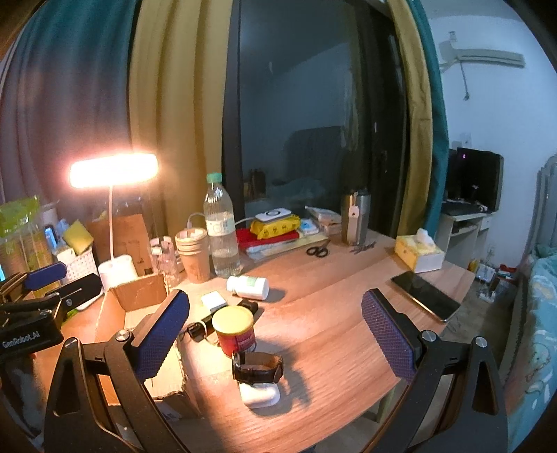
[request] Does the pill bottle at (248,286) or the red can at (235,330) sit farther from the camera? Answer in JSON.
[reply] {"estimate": "pill bottle"}
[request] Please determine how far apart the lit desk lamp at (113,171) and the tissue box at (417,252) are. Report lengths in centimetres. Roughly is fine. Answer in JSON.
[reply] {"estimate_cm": 61}
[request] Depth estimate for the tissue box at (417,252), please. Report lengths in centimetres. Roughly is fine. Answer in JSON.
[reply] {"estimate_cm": 41}
